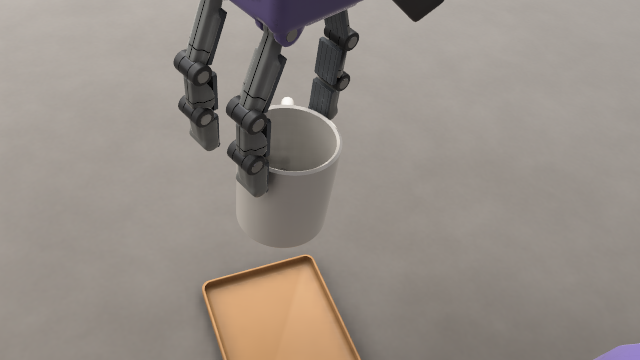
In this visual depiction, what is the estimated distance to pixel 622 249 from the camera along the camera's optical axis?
2.486 feet

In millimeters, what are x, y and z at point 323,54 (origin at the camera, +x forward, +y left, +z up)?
(421, -2, 89)

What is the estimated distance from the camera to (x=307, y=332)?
2.062 ft

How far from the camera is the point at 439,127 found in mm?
879

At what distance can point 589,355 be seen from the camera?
65.0cm

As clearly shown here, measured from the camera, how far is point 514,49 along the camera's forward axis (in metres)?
1.042

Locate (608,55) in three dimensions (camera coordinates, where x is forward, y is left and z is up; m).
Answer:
(1.062, -0.517, 0.223)

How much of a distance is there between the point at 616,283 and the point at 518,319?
14.8cm

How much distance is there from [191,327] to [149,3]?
0.624m

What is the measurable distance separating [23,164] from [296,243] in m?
0.463

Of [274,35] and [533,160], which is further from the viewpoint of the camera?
[533,160]

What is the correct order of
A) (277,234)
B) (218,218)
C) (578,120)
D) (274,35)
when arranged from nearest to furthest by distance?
(274,35) < (277,234) < (218,218) < (578,120)

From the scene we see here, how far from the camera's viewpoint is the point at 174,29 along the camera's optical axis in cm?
97.3

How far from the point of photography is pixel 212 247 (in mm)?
692

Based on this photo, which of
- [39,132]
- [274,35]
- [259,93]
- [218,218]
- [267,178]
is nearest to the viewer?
[274,35]

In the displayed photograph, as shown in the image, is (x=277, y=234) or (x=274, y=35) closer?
(x=274, y=35)

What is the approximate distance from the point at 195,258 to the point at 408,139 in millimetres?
354

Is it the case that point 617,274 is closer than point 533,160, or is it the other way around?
point 617,274

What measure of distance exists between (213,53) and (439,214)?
47.3 cm

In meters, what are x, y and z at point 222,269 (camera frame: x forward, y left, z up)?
(0.673, 0.111, -0.102)

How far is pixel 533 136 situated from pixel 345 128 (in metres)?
0.285

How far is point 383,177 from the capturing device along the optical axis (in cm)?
79.8

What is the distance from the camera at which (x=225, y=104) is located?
0.863 meters
